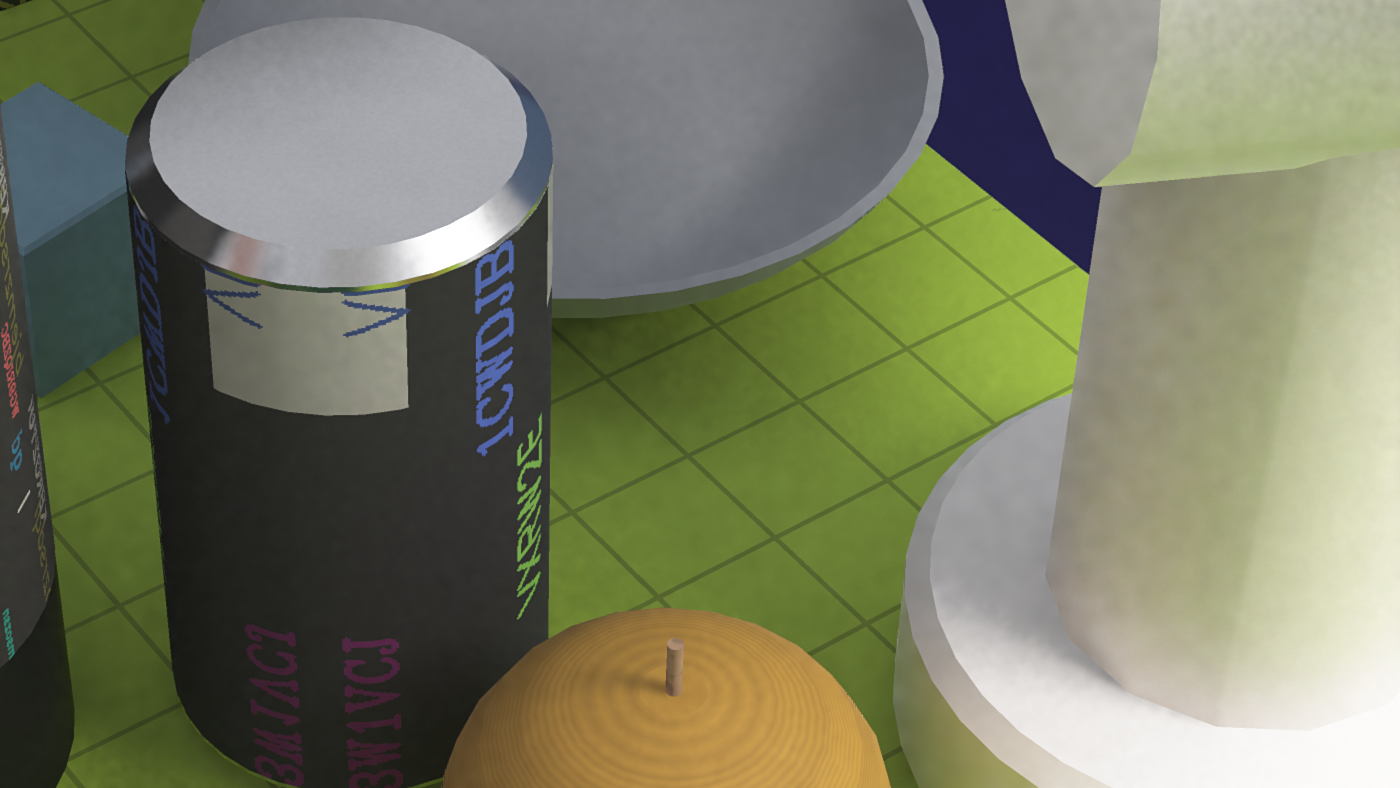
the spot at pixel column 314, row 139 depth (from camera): 54 centimeters
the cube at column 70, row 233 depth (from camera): 65 centimeters
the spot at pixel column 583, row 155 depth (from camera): 73 centimeters
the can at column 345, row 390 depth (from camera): 53 centimeters
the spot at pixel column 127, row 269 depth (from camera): 67 centimeters
